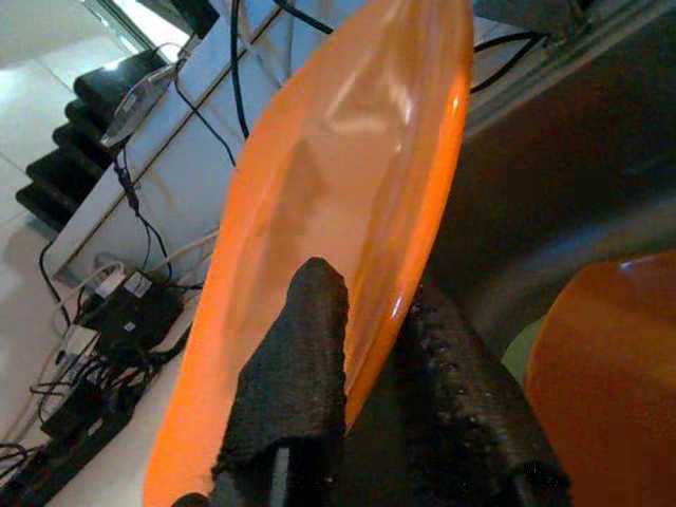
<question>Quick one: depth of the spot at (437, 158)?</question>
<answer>The spot at (437, 158) lies at roughly 7.7 centimetres from the camera.</answer>
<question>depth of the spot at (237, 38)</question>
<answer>The distance from the camera to the spot at (237, 38) is 44.6 centimetres.</answer>
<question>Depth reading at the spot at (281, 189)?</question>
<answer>The range from the camera to the spot at (281, 189) is 22.3 centimetres.</answer>
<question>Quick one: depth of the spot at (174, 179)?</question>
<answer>The distance between the lens and the spot at (174, 179) is 60.2 centimetres.</answer>
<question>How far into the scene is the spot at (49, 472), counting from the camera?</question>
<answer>The spot at (49, 472) is at a depth of 52.6 centimetres.</answer>
